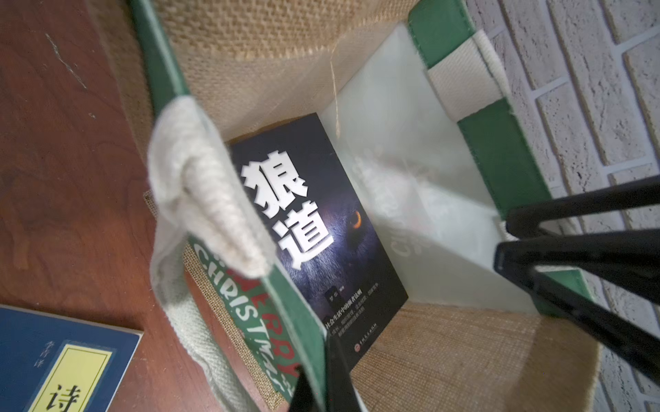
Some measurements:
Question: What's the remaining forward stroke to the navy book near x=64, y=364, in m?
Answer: 0.047 meters

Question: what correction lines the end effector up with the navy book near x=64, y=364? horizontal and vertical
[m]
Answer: 0.203 meters to the left; 0.093 meters down

